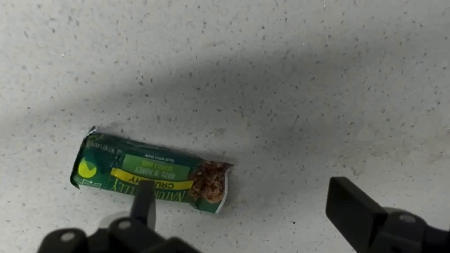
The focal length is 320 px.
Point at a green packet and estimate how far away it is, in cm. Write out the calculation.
Position in the image: (118, 161)
Endpoints: (77, 154), (226, 195)
Size in the image = √((226 - 77)² + (195 - 154)²) = 155 px
Real size ≈ 12.6 cm
Distance = focal length · real size / size in the image = 320 · 12.6 / 155 = 26.0 cm
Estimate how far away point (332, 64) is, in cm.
26.5
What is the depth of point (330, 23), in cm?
25.1
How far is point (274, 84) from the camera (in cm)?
26.3
